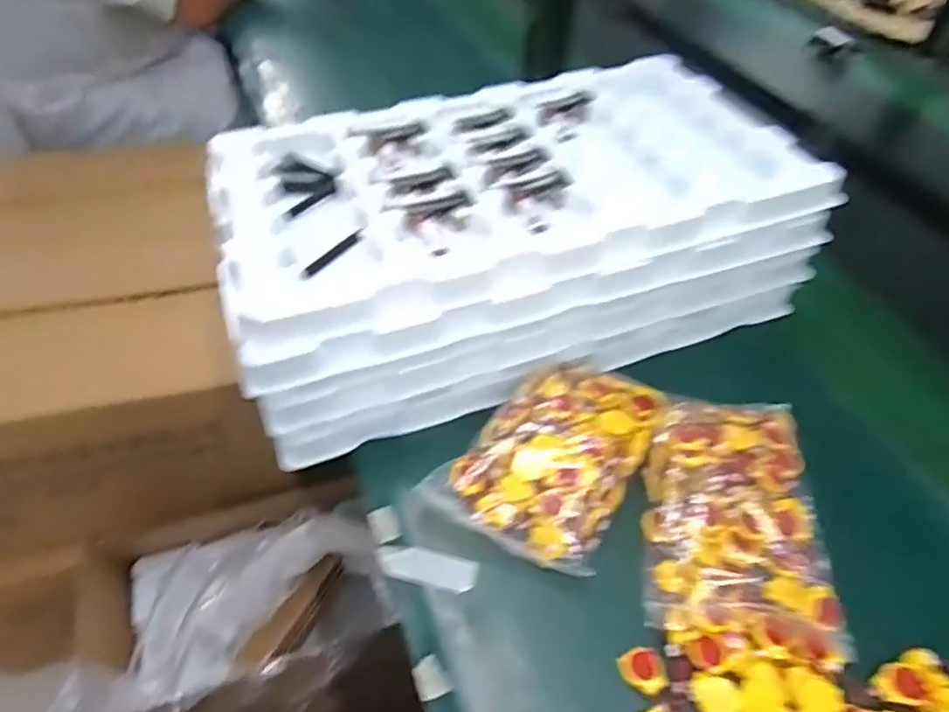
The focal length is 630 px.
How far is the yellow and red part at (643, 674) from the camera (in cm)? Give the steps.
Endpoints: (618, 671), (666, 671)
True size ~ 2.6 cm
Size in pixels = 666 - 618 = 48 px
Depth = focal length * true size / size in pixels = 630 * 2.6 / 48 = 34.1 cm
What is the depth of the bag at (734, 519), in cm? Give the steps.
Endpoints: (739, 405), (739, 650)
True size ~ 15.5 cm
Size in pixels = 650 - 405 = 245 px
Depth = focal length * true size / size in pixels = 630 * 15.5 / 245 = 39.9 cm
